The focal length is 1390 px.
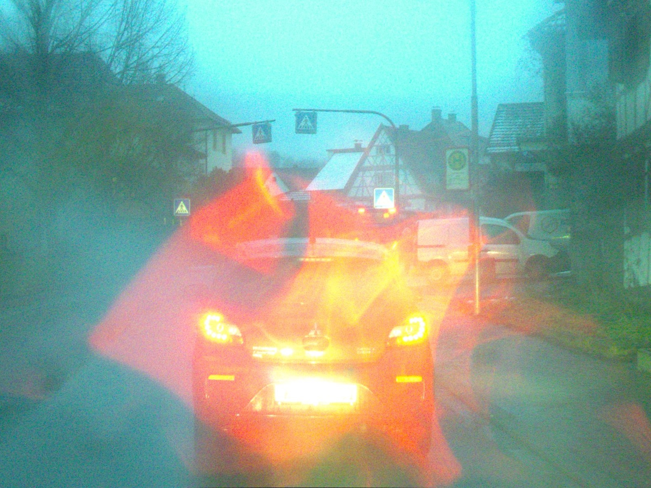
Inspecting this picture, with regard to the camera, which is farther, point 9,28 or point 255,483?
point 9,28

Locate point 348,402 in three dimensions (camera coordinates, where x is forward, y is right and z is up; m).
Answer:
(8.55, 0.14, -0.97)

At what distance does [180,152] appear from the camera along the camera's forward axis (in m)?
62.1

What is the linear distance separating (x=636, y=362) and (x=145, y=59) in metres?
24.7

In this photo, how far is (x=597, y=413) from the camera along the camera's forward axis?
36.8 ft

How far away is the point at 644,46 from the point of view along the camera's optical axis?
21.7 metres

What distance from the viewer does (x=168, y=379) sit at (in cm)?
859

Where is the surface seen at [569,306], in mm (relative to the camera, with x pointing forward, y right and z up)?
(21905, 3813, -969)

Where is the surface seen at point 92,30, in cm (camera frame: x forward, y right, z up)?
(3791, -636, 579)

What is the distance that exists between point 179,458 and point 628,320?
1028cm

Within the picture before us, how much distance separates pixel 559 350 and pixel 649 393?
4.24 metres

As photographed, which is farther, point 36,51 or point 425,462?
point 36,51

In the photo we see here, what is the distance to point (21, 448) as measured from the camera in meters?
9.49

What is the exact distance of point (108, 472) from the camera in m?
8.63

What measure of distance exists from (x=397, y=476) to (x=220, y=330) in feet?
4.64

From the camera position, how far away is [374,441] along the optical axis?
852 centimetres

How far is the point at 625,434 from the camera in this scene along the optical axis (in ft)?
33.3

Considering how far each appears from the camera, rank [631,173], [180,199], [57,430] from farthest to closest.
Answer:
[180,199] → [631,173] → [57,430]

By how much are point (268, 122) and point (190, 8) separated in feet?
76.4

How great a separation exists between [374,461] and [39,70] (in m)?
31.2

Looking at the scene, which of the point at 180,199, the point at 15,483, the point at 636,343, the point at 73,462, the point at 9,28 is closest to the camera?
the point at 15,483

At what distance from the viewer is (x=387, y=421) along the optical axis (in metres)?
8.57

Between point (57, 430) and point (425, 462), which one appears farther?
point (57, 430)
